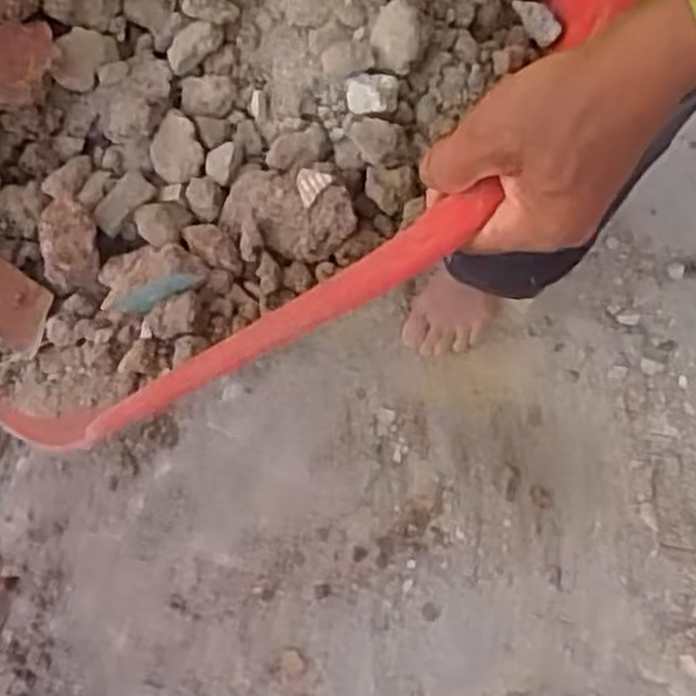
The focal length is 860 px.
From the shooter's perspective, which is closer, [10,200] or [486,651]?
[10,200]

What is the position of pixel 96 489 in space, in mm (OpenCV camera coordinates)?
(-303, 163, 1059)

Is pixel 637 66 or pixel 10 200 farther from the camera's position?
pixel 10 200

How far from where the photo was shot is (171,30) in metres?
0.45

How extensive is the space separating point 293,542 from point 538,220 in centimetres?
76.3

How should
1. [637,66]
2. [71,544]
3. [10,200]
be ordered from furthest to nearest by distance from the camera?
[71,544], [10,200], [637,66]

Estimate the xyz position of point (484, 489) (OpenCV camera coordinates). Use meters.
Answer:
(0.164, 0.164, 1.080)

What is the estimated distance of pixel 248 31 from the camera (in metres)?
0.45

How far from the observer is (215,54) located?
0.44m

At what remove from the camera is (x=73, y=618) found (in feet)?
3.33

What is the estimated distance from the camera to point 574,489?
1.07 m

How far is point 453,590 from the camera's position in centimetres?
105.5

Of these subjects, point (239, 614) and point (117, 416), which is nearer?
point (117, 416)

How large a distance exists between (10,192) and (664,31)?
1.058 ft

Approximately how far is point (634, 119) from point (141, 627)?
2.859 feet

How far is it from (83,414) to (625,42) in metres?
0.31

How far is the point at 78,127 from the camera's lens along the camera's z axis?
0.44 meters

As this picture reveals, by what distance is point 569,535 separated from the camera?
1.06 meters

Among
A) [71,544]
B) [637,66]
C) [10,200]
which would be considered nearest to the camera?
[637,66]

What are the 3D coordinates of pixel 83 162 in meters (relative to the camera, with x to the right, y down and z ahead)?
(-0.143, -0.101, 0.448)

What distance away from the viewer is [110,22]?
441 millimetres

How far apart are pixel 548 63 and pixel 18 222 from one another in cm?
27.9

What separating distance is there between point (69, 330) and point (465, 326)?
2.400 feet
